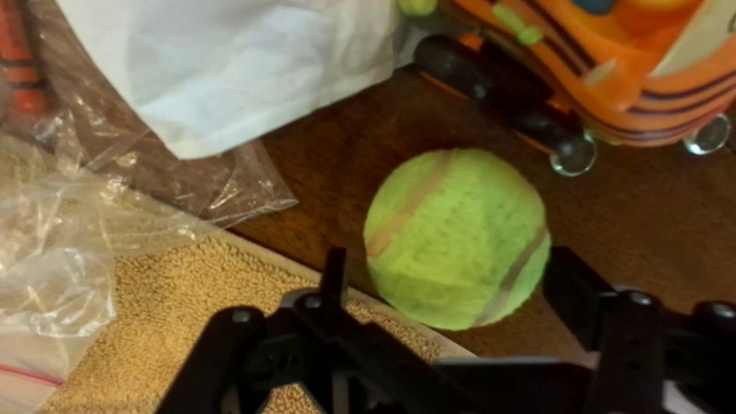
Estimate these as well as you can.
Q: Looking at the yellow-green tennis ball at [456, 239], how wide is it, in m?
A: I'd put it at 0.064 m.
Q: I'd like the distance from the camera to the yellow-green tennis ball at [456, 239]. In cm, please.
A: It's about 13.7 cm away.
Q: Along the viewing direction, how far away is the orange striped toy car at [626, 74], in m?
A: It's about 0.109 m away.
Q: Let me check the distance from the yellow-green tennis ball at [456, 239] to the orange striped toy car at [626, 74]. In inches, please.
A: 2.6 in
